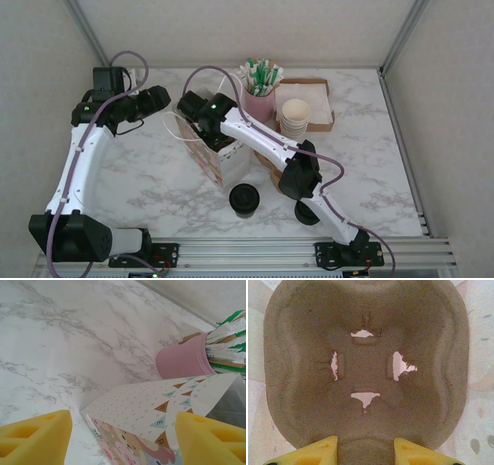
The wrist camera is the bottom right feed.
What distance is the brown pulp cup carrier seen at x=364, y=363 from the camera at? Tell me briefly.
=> 121 mm from the camera.
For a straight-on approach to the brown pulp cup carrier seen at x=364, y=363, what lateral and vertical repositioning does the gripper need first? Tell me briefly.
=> The move is 1 mm left and 32 mm up.
